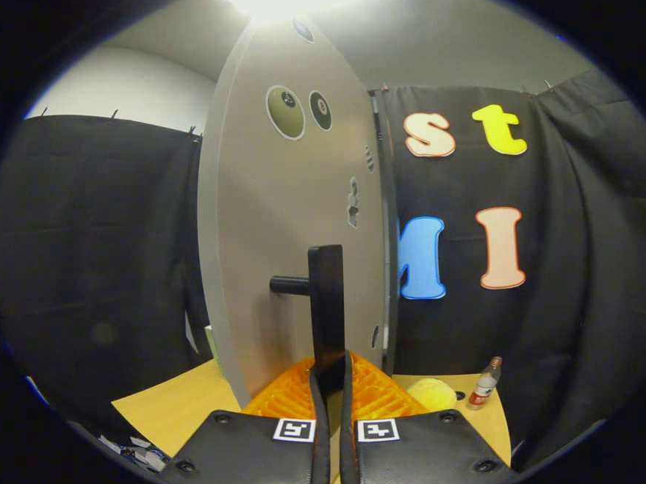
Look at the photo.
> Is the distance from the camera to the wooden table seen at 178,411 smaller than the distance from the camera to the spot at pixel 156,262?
yep
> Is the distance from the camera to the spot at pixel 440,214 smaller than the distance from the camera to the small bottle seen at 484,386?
nope
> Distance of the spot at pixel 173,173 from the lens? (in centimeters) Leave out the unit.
91.1
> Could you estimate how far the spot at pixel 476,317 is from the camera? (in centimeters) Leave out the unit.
64.9
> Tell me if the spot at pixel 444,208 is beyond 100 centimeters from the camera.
nope
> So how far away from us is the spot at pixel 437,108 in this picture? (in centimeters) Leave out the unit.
71.8
